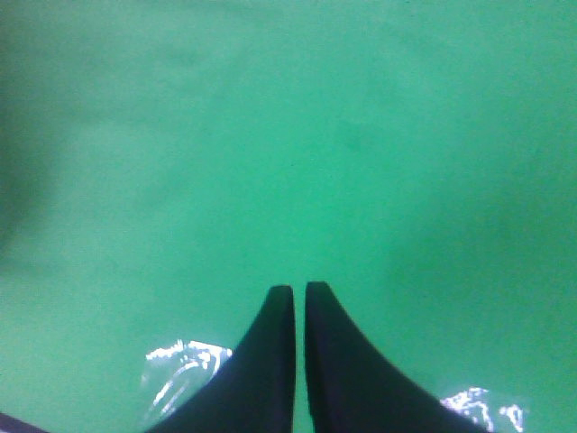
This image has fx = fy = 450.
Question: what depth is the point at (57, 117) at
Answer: About 263mm.

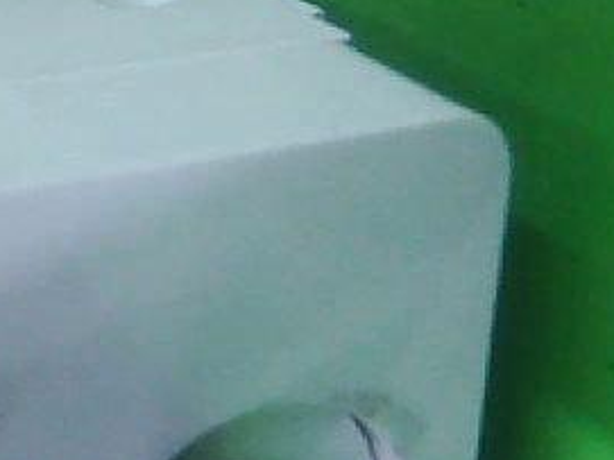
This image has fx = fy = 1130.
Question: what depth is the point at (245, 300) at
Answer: About 108mm.

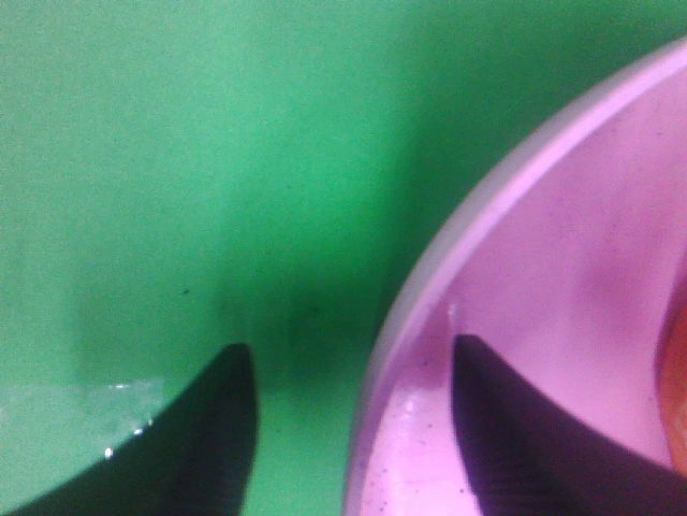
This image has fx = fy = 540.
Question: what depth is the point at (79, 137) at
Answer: About 110mm.

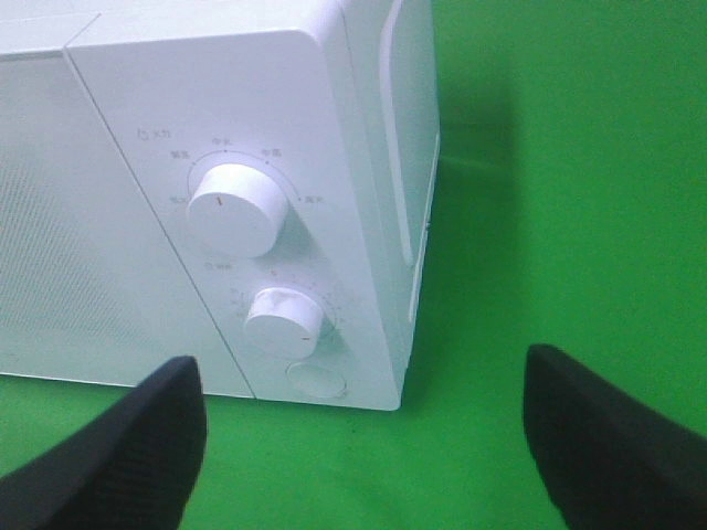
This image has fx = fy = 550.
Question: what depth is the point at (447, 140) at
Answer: About 546mm.

